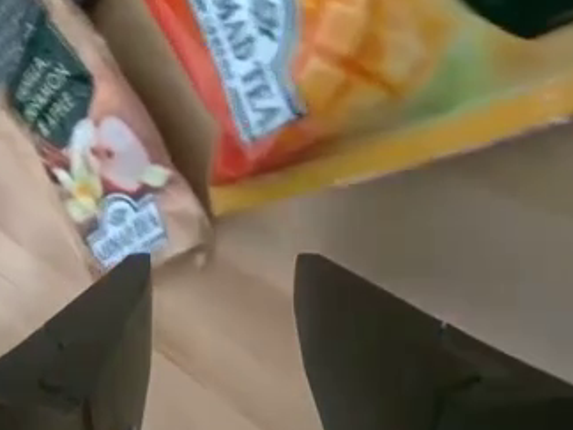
1. How far away from the viewer does the orange sachet near (356, 2) sit?
I'd estimate 7.9 centimetres.
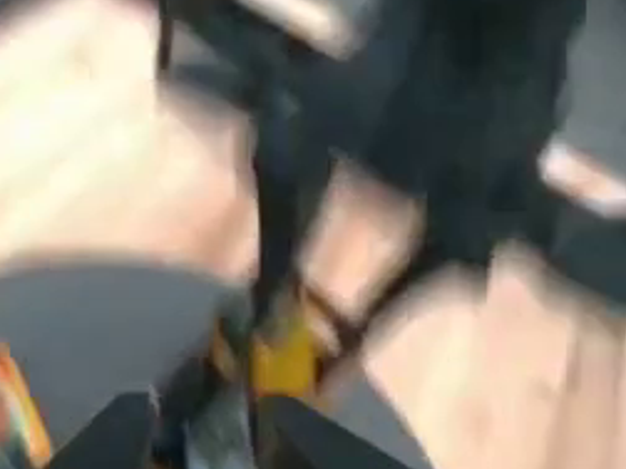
2. How far away from the viewer does the surface at (150, 284) sit?
I'd estimate 51.3 centimetres.
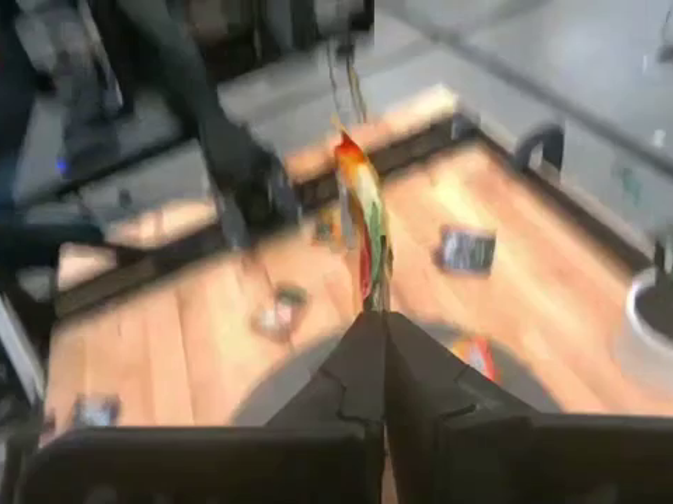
3. How far away from the viewer does the surface at (459, 182) sit?
I'd estimate 68.1 centimetres.
